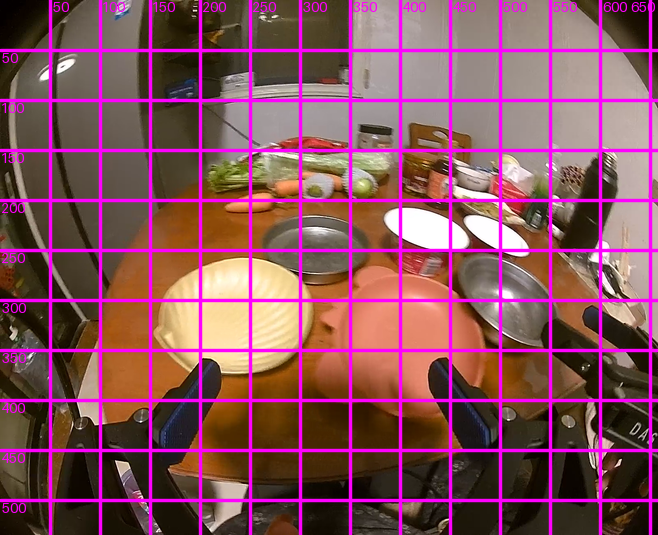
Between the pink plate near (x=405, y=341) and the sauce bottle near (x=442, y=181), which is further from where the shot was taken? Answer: The sauce bottle
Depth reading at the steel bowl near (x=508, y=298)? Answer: 26.8cm
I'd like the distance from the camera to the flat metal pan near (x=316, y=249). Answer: 33.6cm
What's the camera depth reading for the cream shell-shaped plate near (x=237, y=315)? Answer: 24.1cm
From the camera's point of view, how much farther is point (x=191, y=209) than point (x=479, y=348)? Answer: 25.6cm
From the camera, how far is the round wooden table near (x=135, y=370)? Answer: 18.5cm
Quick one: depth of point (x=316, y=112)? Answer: 117.9cm
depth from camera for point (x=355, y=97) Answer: 113.9cm
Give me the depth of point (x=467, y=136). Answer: 110.9cm
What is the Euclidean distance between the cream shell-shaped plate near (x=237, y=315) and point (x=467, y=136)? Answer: 155.1cm
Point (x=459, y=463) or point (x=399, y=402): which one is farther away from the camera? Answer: Point (x=459, y=463)
